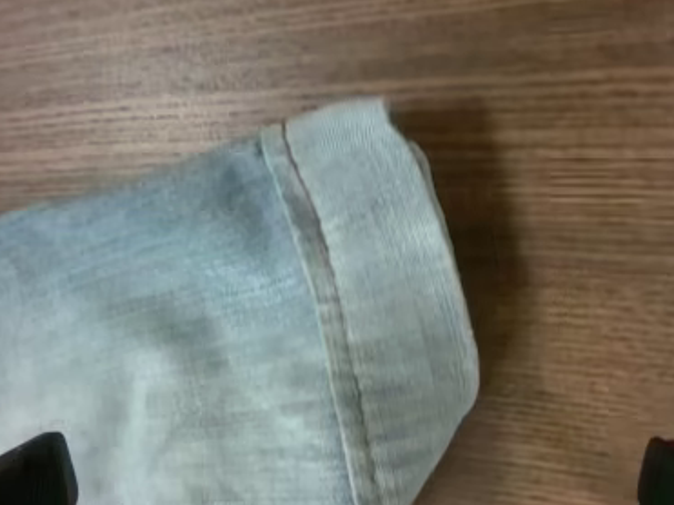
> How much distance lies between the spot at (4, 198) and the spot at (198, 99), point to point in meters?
0.083 m
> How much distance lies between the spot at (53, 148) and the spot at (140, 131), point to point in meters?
0.034 m
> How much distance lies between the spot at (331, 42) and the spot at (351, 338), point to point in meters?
0.072 m
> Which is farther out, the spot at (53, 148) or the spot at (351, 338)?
the spot at (53, 148)
